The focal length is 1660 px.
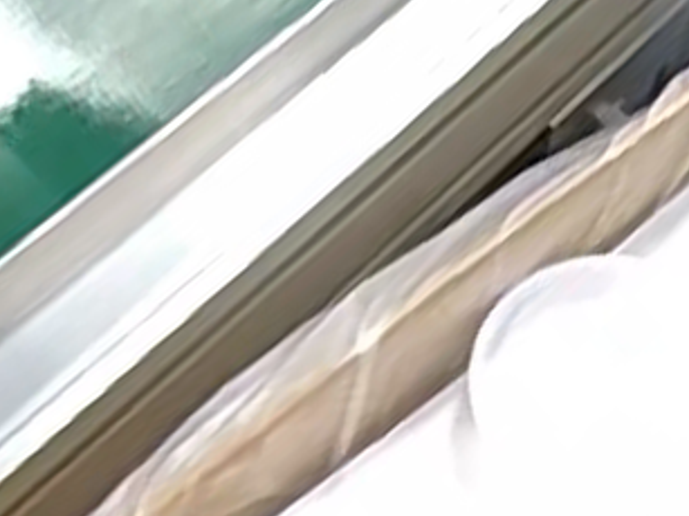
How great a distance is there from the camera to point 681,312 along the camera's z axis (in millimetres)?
490

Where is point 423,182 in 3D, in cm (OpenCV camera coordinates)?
(2.8, -2.7, 59.3)

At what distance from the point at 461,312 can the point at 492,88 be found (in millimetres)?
144

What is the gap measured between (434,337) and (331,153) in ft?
0.308

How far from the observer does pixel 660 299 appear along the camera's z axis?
493 millimetres

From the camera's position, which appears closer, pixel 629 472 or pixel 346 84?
pixel 629 472

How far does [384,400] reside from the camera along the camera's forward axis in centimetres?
48.0

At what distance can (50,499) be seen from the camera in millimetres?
494

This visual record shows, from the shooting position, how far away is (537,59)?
619mm

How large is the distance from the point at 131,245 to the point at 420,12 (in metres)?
0.141

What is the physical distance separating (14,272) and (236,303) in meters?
0.073

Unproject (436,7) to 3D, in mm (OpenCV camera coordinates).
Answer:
(33, -89, 587)

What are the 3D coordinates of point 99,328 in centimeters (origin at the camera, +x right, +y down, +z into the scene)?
(-7.4, 2.1, 50.1)

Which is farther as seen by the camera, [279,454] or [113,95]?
[113,95]

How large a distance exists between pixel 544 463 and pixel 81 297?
0.484ft

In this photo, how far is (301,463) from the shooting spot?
0.471 m

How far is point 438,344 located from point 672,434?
7.0cm

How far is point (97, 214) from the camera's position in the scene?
1.661 feet

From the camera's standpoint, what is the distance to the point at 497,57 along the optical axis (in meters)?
0.586

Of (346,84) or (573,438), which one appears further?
(346,84)

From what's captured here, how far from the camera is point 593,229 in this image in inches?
19.68
